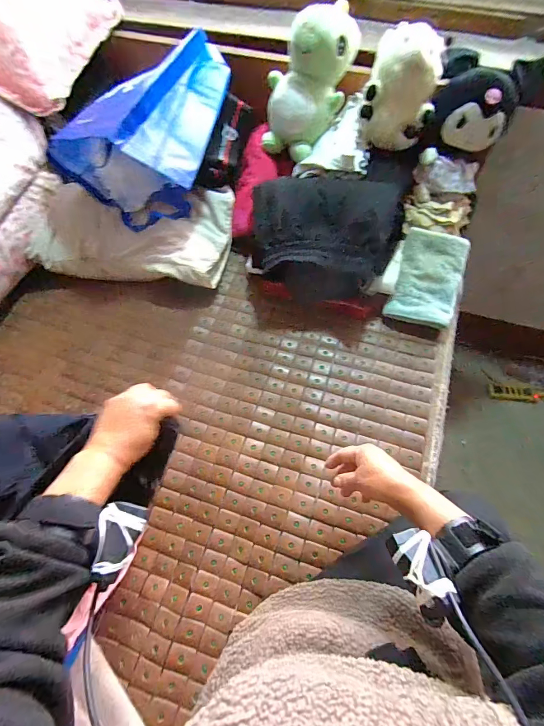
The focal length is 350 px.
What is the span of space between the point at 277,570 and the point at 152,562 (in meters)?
0.20

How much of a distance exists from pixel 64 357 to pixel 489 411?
4.672 feet

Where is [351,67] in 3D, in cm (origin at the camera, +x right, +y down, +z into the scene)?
(16.2, -60.2, 71.9)

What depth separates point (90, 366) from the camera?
0.73 m

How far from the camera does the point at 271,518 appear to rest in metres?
0.57

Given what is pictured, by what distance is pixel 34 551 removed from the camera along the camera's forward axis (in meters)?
0.29

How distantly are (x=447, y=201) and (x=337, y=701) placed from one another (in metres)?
0.81

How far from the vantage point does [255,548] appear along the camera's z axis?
0.56 meters

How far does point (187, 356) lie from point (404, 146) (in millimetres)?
595

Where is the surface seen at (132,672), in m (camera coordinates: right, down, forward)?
(-0.195, 0.432, 0.493)

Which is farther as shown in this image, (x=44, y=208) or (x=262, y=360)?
(x=44, y=208)

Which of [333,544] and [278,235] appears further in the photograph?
[278,235]

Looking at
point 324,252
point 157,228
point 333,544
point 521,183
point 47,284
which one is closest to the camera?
point 333,544

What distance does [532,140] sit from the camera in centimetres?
99.9

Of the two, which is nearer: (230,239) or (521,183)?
(230,239)

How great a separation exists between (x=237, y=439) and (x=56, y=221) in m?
0.64

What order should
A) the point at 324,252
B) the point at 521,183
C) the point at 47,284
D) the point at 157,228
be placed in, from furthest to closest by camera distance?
1. the point at 521,183
2. the point at 47,284
3. the point at 157,228
4. the point at 324,252

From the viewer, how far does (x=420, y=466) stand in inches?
23.49

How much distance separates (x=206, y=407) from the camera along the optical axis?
67.0 cm

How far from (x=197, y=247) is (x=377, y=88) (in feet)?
1.48

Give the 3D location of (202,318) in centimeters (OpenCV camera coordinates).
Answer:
(-14.9, -9.4, 75.6)

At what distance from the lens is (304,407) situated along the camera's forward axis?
659 mm

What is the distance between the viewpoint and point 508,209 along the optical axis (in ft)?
3.86
